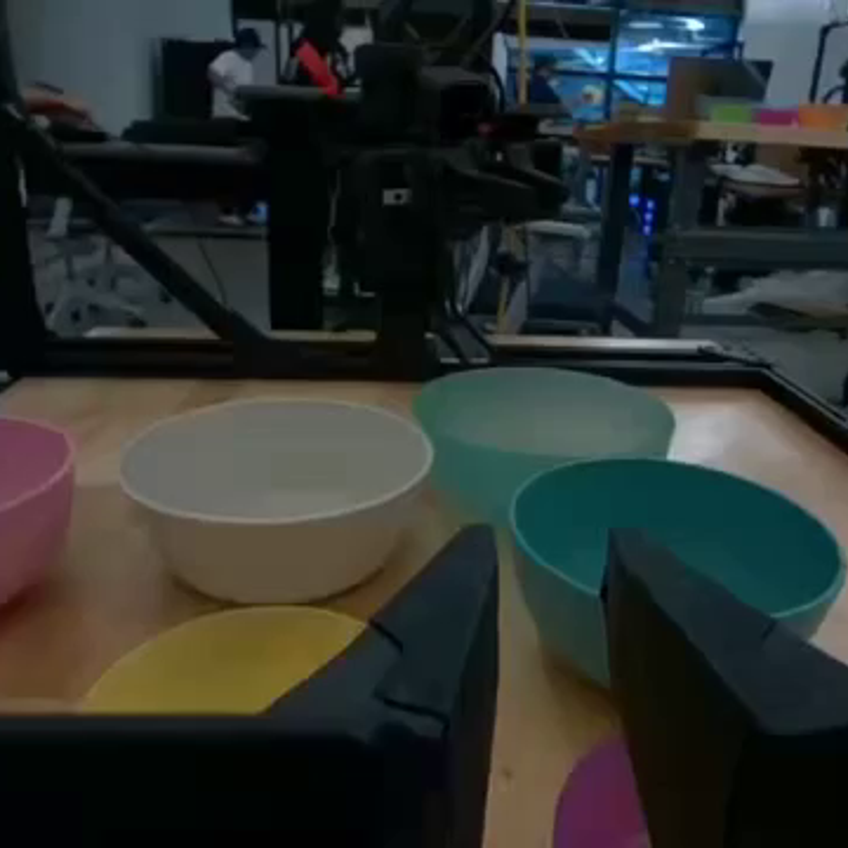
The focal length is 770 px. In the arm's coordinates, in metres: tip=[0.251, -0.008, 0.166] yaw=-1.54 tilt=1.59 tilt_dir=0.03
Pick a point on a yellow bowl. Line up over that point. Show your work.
Yellow bowl: at (232, 658)
Going straight down, the gripper lands: below the image
Offset right in the image ≈ -0.103 m
Offset up in the image ≈ 0.181 m
Image right, in the arm's axes = (cos(yaw), sin(yaw)) = (cos(-1.54), sin(-1.54)) = (0.031, -1.000)
Image up, in the arm's axes = (-sin(yaw), cos(yaw)) = (1.000, 0.031)
Move = offset right × image right + offset up × image up = -0.103 × (0.031, -1.000) + 0.181 × (1.000, 0.031) = (0.178, 0.109) m
New position = tip + move = (0.251, -0.008) + (0.178, 0.109) = (0.429, 0.101) m
Distance to move = √(0.178² + 0.109²) = 0.209 m
Lined up before the move (within 0.02 m)? 0.209 ≥ 0.02, so no
